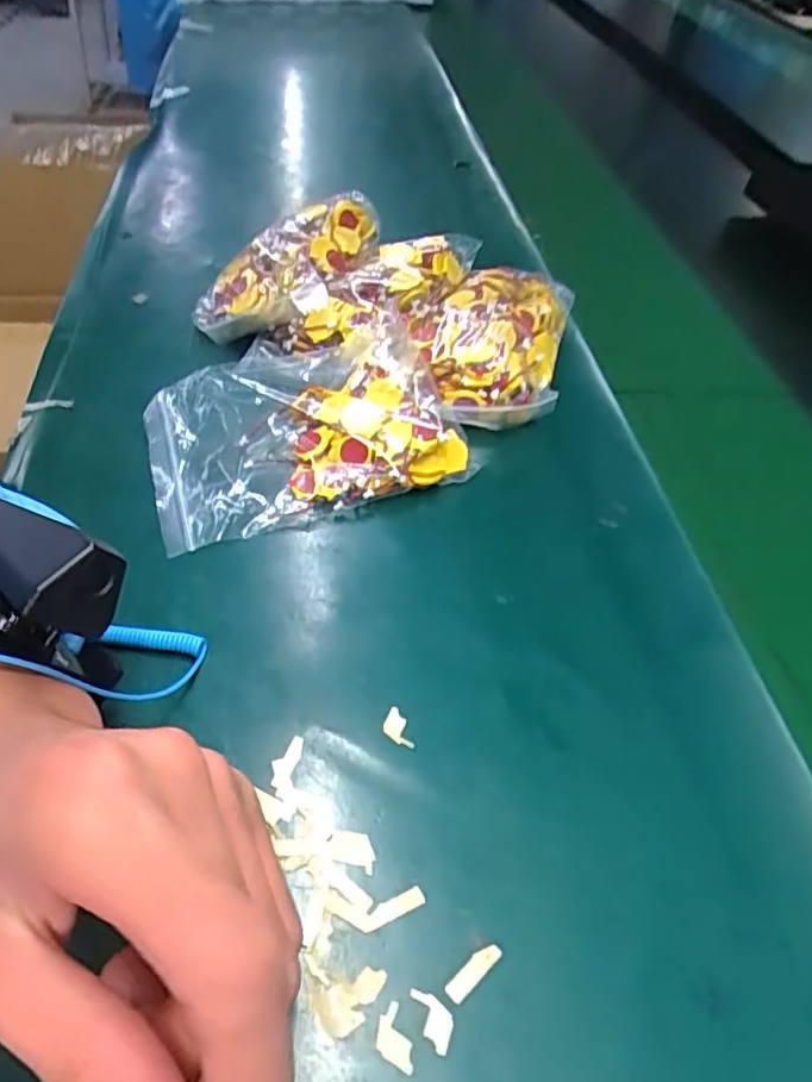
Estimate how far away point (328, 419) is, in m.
0.366
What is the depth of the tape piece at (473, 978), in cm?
22.5
